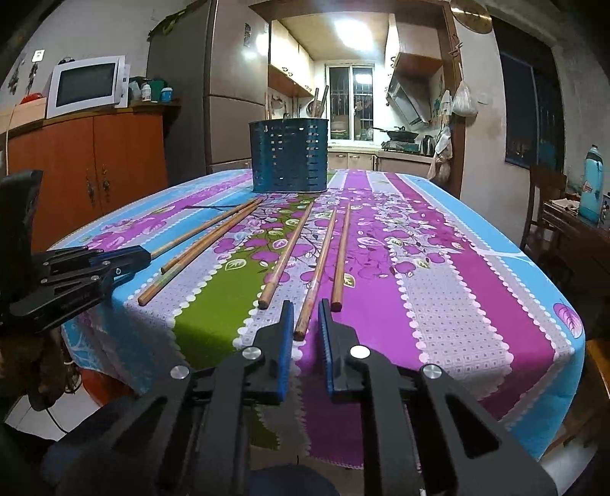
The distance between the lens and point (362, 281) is 16.4 cm.
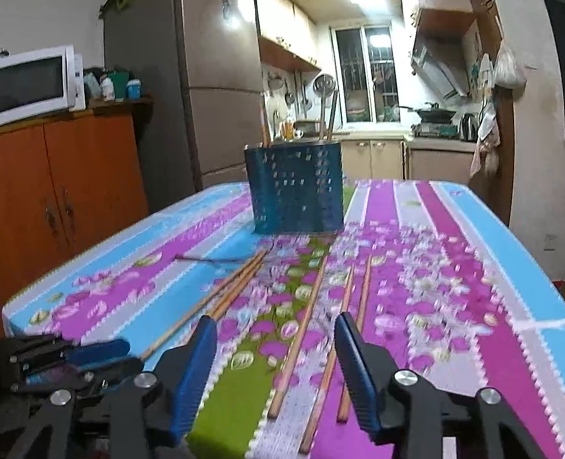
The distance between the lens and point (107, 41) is 112.5 cm.
